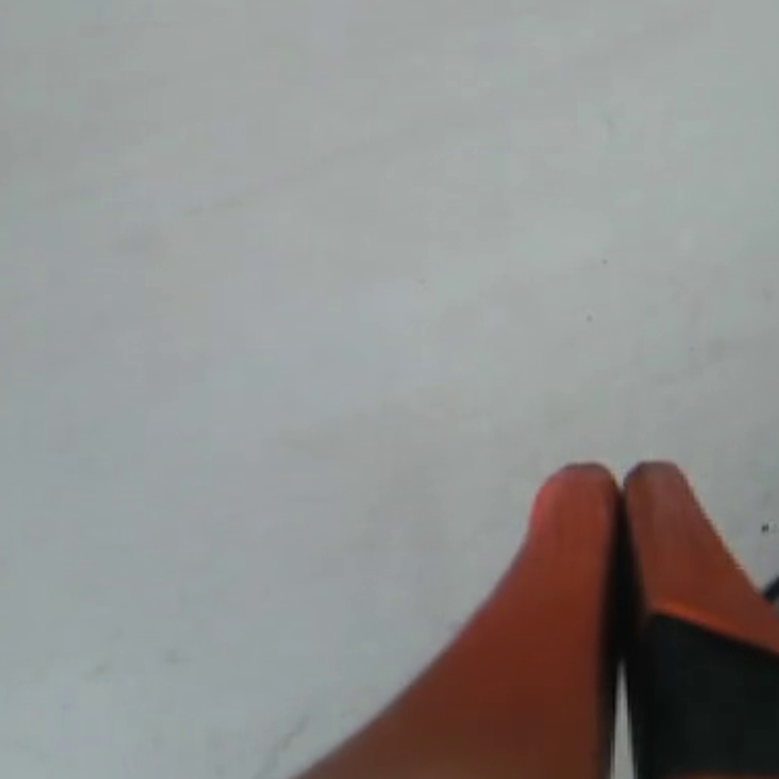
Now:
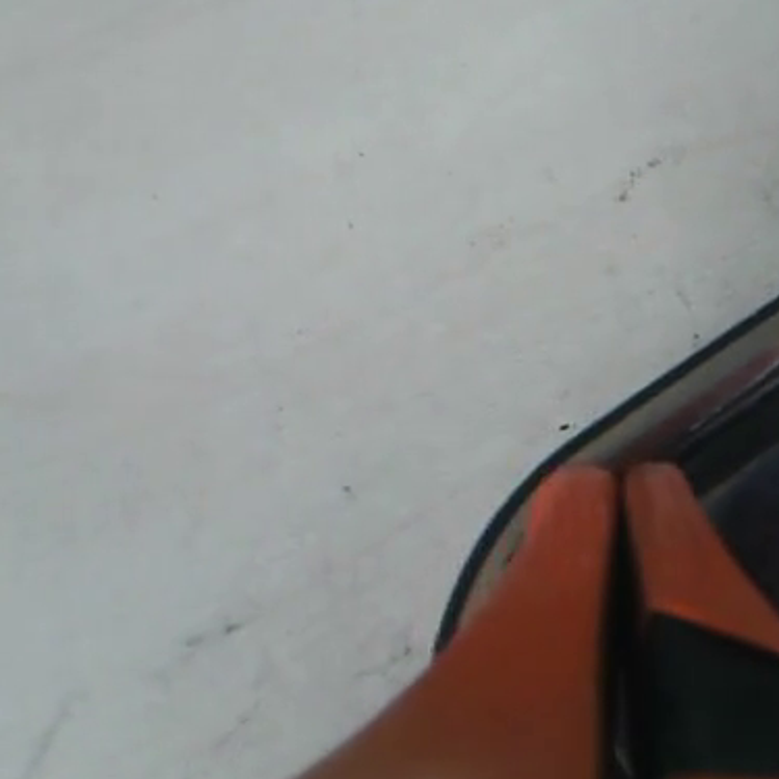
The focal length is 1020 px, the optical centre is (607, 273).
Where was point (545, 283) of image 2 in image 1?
[757, 394]
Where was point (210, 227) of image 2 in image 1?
[469, 309]
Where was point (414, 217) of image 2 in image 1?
[644, 319]
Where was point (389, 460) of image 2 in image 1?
hidden
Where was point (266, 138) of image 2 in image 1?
[524, 236]
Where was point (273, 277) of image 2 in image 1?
[516, 360]
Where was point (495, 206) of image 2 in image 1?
[718, 318]
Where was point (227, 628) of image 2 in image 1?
hidden
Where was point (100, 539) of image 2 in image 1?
[347, 576]
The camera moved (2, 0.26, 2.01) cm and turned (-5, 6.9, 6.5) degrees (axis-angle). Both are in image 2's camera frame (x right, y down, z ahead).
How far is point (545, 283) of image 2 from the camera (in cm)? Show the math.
Same point in image 1: (757, 394)
Lens distortion: small
Corrected for the turn = (757, 394) rotated by (5, -6.9, -6.5) degrees = (640, 293)
Shift in x = 640 - 545 = 95 px
Pixels from centre = 640 - 607 = 33 px
Depth = (focal length * move right - pixels from centre * move ahead) / shift = (1020 * 2 - 33 * 2.01) / 95 = (2040 - 66.33) / 95 = 1973.67 / 95 = 20.8 cm
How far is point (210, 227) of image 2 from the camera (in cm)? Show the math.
Same point in image 1: (469, 309)
Lens distortion: small
Corrected for the turn = (469, 309) rotated by (5, -6.9, -6.5) degrees = (341, 243)
Shift in x = 341 - 210 = 131 px
Pixels from centre = 341 - 607 = -266 px
Depth = (focal length * move right - pixels from centre * move ahead) / shift = (1020 * 2 - (-266) * 2.01) / 131 = (2040 - (-534.66)) / 131 = 2574.66 / 131 = 19.7 cm
